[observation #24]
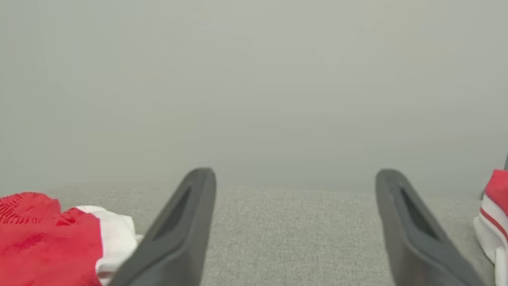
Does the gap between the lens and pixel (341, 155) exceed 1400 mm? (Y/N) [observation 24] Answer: N
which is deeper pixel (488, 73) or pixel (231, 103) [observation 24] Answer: pixel (231, 103)
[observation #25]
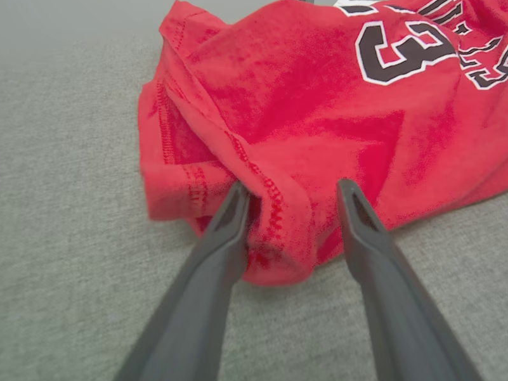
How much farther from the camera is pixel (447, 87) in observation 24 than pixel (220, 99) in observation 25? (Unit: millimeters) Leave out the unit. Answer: 460
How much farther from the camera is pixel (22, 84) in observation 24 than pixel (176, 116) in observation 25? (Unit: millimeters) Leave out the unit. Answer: 617
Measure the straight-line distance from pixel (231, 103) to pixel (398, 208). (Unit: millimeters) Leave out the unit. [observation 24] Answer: 640
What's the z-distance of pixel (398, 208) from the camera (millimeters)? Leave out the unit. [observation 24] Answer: 85
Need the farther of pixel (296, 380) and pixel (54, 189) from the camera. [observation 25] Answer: pixel (54, 189)
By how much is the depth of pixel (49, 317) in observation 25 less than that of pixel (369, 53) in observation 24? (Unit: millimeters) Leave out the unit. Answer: 517
